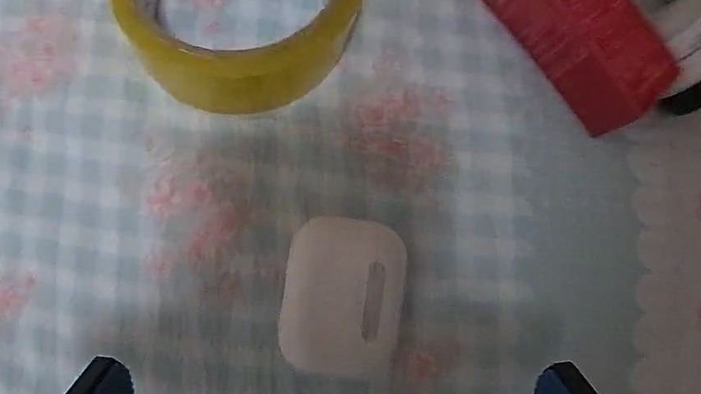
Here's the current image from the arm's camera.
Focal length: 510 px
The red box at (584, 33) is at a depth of eighteen centimetres.
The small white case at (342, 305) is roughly five centimetres across.
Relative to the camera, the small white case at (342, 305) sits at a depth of nineteen centimetres.
